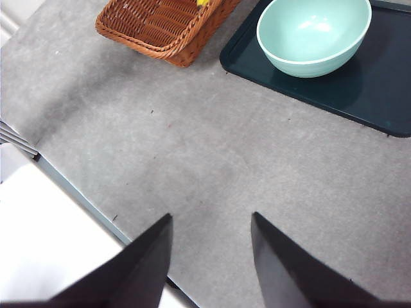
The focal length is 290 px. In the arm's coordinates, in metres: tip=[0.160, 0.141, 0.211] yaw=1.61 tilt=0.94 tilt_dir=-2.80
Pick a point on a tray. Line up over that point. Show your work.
Tray: pixel (378, 96)
Going straight down, the gripper lands at: (284, 274)
Gap right in the picture ~ 0.123 m
Gap up in the picture ~ 0.174 m
Picture right, in the arm's axes = (cos(yaw), sin(yaw)) = (cos(1.61), sin(1.61)) = (-0.039, 0.999)
Picture up, in the arm's axes = (-sin(yaw), cos(yaw)) = (-0.999, -0.039)
Move = gap right * picture right + gap up * picture up = 0.123 * (-0.039, 0.999) + 0.174 * (-0.999, -0.039) = (-0.179, 0.116) m
New position = tip + move = (0.160, 0.141) + (-0.179, 0.116) = (-0.019, 0.257) m
Distance to move = sqrt((-0.179)**2 + 0.116**2) = 0.213 m
Already lined up (within 0.02 m)? 0.213 >= 0.02, so no
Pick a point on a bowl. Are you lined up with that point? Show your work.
Bowl: pixel (314, 35)
Going straight down, the gripper lands at: (284, 274)
Gap right in the picture ~ 0.073 m
Gap up in the picture ~ 0.279 m
Picture right, in the arm's axes = (cos(yaw), sin(yaw)) = (cos(1.61), sin(1.61)) = (-0.039, 0.999)
Picture up, in the arm's axes = (-sin(yaw), cos(yaw)) = (-0.999, -0.039)
Move = gap right * picture right + gap up * picture up = 0.073 * (-0.039, 0.999) + 0.279 * (-0.999, -0.039) = (-0.282, 0.062) m
New position = tip + move = (0.160, 0.141) + (-0.282, 0.062) = (-0.122, 0.203) m
Distance to move = sqrt((-0.282)**2 + 0.062**2) = 0.289 m
Lined up (within 0.02 m)? 0.289 >= 0.02, so no
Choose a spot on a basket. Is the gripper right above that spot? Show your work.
Basket: pixel (163, 26)
Going straight down, the gripper lands at: (284, 274)
Gap right in the picture ~ -0.148 m
Gap up in the picture ~ 0.384 m
Picture right, in the arm's axes = (cos(yaw), sin(yaw)) = (cos(1.61), sin(1.61)) = (-0.039, 0.999)
Picture up, in the arm's axes = (-sin(yaw), cos(yaw)) = (-0.999, -0.039)
Move = gap right * picture right + gap up * picture up = -0.148 * (-0.039, 0.999) + 0.384 * (-0.999, -0.039) = (-0.378, -0.163) m
New position = tip + move = (0.160, 0.141) + (-0.378, -0.163) = (-0.218, -0.022) m
Distance to move = sqrt((-0.378)**2 + (-0.163)**2) = 0.412 m
Lined up (within 0.02 m)? 0.412 >= 0.02, so no
